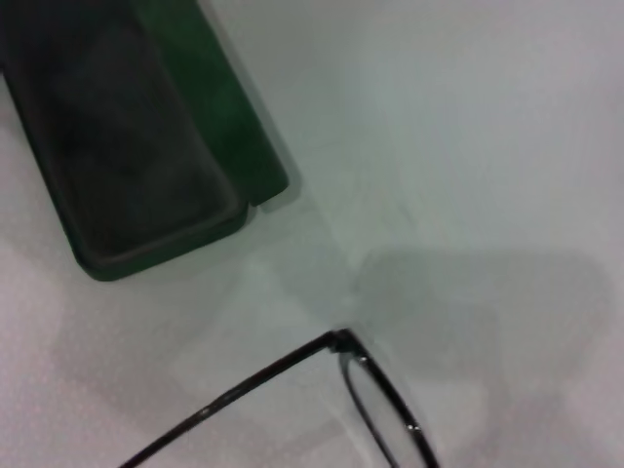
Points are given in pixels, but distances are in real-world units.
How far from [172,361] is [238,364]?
2.5cm

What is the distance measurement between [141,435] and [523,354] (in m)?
0.15

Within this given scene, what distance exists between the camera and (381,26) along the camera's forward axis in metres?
0.27

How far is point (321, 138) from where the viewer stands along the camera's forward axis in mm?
251

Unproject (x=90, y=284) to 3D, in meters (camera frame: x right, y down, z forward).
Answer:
(-0.087, 0.019, 0.226)

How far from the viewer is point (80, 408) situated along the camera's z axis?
0.703ft

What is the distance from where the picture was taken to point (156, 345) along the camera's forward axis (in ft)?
0.73

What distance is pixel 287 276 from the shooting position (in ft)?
0.77

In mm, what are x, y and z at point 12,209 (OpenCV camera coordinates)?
(-119, -10, 231)

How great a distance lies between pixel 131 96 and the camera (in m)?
0.24

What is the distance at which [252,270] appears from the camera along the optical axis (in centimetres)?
23.3

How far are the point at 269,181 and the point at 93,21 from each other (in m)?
0.11

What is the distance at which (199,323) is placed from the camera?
0.23 m

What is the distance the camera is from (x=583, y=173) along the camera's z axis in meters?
0.26

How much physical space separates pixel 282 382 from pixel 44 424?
3.36 inches

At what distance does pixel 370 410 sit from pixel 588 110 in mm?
165

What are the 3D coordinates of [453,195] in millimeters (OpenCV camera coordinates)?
(57, -17, 250)

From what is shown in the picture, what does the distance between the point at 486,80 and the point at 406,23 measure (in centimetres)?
4.5
